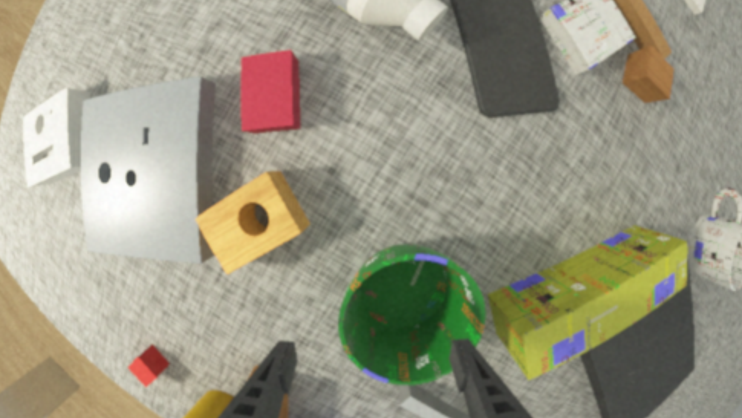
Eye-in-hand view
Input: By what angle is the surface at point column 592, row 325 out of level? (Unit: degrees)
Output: 0 degrees.
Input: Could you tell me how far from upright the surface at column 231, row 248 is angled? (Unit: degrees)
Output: 90 degrees.
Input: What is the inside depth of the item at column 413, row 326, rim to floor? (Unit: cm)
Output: 5.8 cm.
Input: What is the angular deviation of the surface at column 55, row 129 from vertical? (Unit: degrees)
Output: 90 degrees.
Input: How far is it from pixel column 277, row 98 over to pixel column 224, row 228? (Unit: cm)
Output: 9.1 cm.
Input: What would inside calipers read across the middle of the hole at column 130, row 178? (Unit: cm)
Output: 1.4 cm.
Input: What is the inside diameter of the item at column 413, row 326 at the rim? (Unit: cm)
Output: 8.0 cm.
